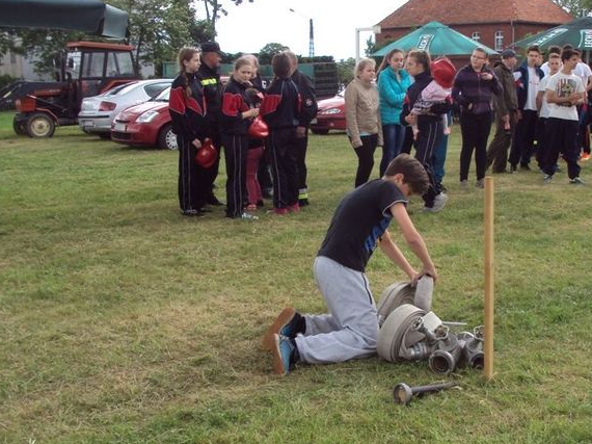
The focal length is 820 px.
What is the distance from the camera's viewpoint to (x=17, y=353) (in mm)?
5104

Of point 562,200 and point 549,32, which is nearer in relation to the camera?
point 562,200

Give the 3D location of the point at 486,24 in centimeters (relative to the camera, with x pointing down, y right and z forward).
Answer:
(-1531, 1479, 6367)

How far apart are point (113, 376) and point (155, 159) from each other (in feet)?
35.6

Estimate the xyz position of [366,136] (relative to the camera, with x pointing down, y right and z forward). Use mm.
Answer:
(-991, 817, 9584)

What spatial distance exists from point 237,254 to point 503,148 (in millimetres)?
6338

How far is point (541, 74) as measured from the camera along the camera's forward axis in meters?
12.8

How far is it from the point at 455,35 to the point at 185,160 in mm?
15133

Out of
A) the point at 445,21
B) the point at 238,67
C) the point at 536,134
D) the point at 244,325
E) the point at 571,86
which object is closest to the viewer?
the point at 244,325

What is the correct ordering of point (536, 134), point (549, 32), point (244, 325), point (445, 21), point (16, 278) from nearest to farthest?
1. point (244, 325)
2. point (16, 278)
3. point (536, 134)
4. point (549, 32)
5. point (445, 21)

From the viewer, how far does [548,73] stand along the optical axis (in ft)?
40.9

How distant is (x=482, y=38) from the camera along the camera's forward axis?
2539 inches

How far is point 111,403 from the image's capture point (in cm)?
433

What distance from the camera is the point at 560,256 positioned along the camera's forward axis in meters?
7.12

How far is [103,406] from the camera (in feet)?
14.1

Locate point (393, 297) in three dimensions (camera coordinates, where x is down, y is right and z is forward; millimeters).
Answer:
(475, 608, 5111)

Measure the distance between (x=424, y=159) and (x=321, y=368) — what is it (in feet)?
17.3

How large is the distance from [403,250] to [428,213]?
1792 mm

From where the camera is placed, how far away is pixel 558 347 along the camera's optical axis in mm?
4836

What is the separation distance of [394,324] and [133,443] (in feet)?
5.33

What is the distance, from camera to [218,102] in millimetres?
9296

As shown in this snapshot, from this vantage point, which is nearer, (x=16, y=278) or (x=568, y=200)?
(x=16, y=278)
